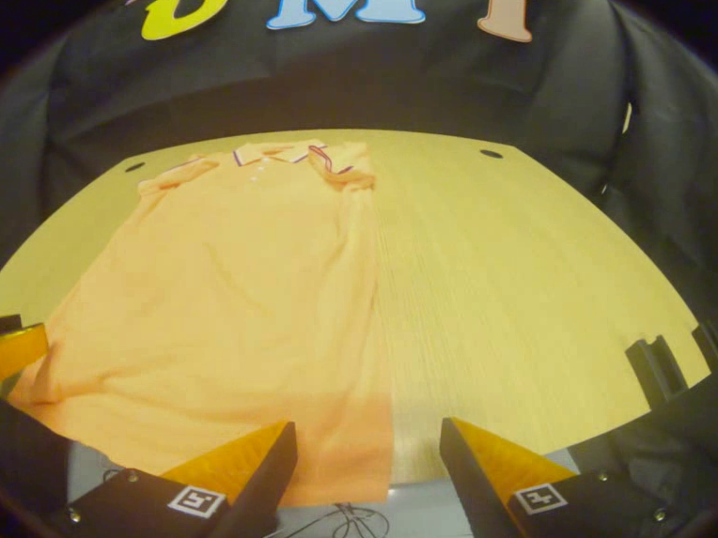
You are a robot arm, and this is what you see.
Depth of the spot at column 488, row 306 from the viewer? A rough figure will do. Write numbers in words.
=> twenty-four centimetres
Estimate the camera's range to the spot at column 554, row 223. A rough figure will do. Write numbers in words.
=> thirty-seven centimetres
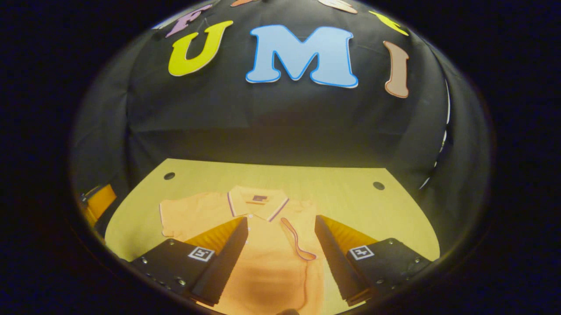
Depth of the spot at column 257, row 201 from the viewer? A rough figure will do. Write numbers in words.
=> thirty-eight centimetres
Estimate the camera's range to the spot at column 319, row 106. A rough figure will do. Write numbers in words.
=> forty-one centimetres
